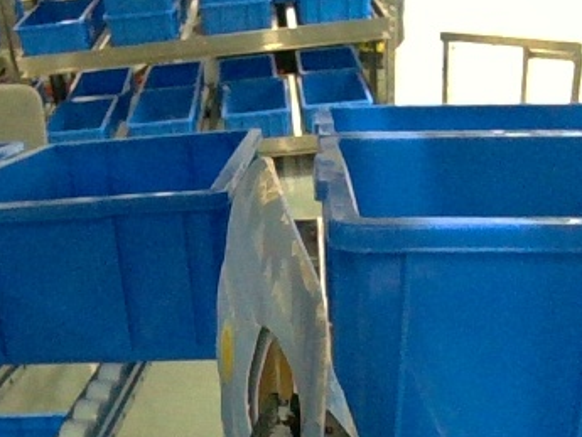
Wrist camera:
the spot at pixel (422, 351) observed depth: 38.8 centimetres
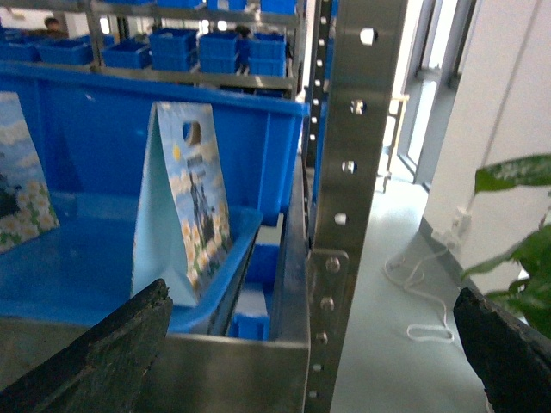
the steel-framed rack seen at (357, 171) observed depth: 28.9 centimetres
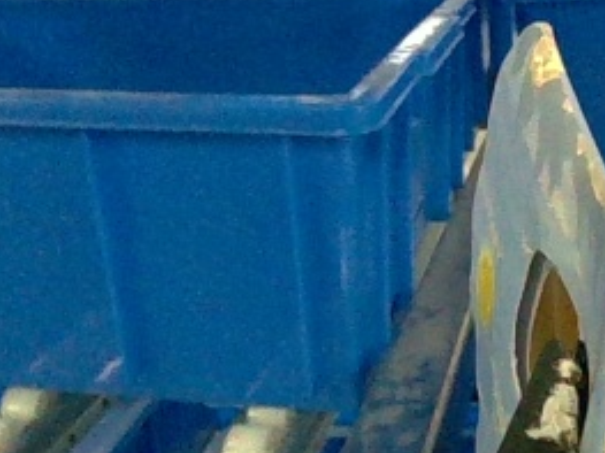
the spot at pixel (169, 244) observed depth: 48.1 centimetres
